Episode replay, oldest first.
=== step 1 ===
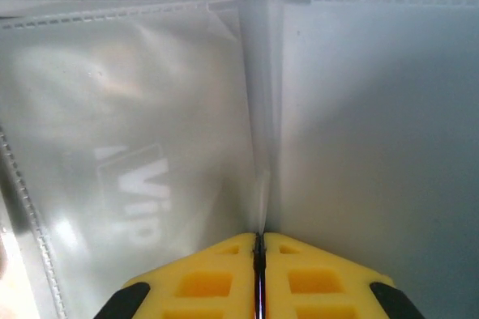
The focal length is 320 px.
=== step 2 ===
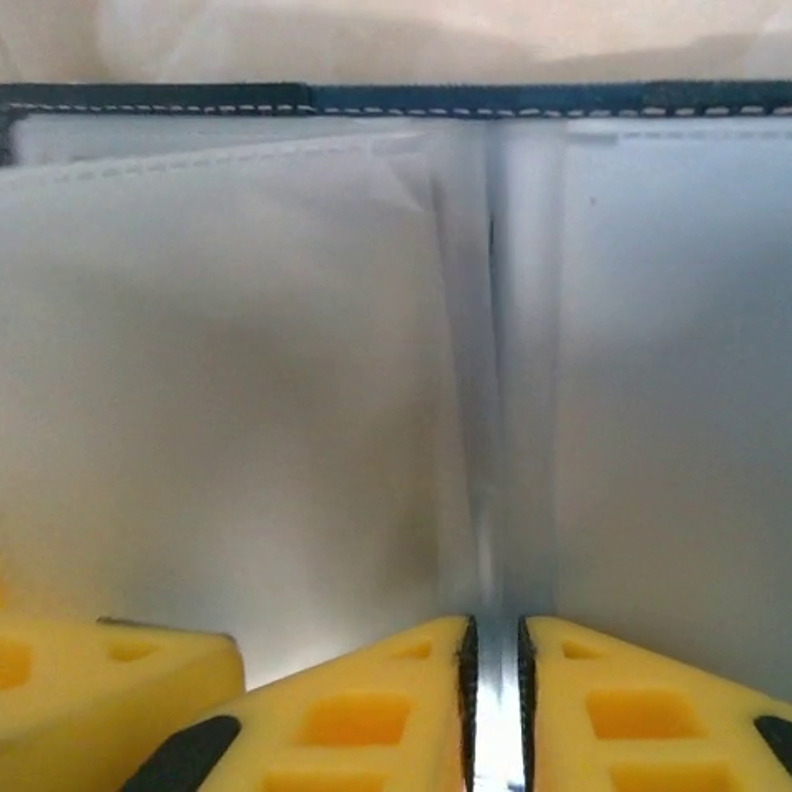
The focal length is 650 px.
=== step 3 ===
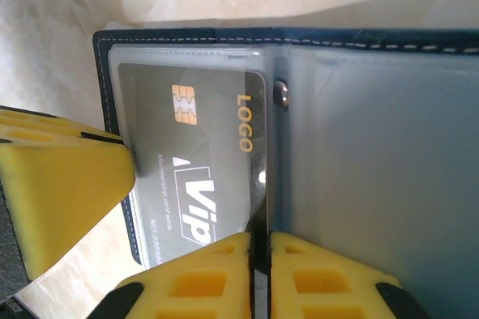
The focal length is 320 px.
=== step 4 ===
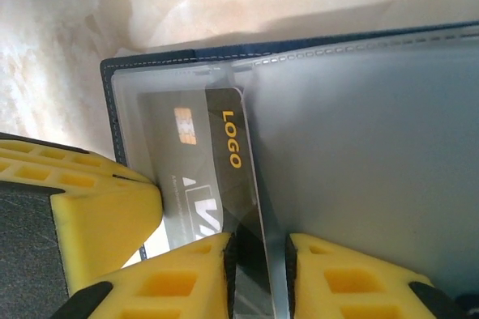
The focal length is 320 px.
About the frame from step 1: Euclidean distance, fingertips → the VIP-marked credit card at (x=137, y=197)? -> 0.046 meters
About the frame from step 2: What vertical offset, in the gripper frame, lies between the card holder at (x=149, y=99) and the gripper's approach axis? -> up: 0.072 meters
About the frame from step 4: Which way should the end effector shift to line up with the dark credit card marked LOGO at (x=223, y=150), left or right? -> left
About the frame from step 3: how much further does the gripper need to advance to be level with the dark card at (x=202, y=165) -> 0.011 meters
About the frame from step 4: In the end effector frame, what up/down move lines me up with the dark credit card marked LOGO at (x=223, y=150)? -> up: 0.026 meters
